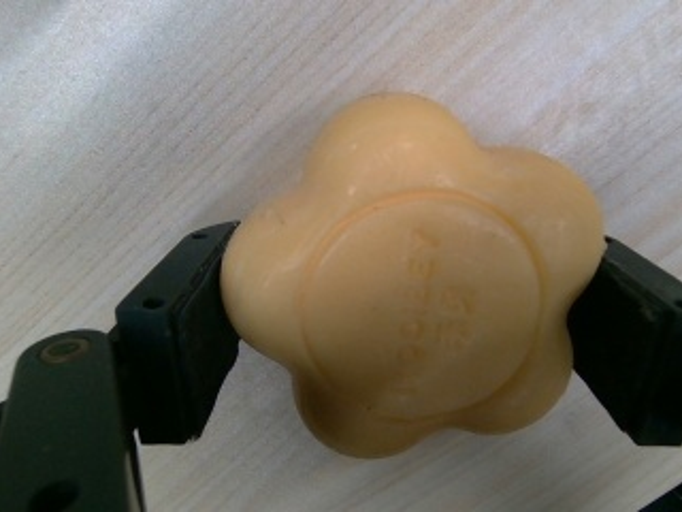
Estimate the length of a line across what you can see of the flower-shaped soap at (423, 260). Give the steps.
Physical size ≈ 5.5 cm
Edge pixels: (334, 446), (479, 146)
Size in pixels = √((479 - 334)² + (446 - 146)²) = 333 px
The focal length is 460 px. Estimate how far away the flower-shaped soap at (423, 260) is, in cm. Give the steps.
Depth = focal length × physical size / size in pixels = 460 × 5.5 / 333 = 7.6 cm
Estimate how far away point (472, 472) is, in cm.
12.6
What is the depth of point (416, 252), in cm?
6.9
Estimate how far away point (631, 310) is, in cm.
7.4
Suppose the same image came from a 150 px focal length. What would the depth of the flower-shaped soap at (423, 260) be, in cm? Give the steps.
Depth = focal length × physical size / size in pixels = 150 × 5.5 / 333 = 2.5 cm
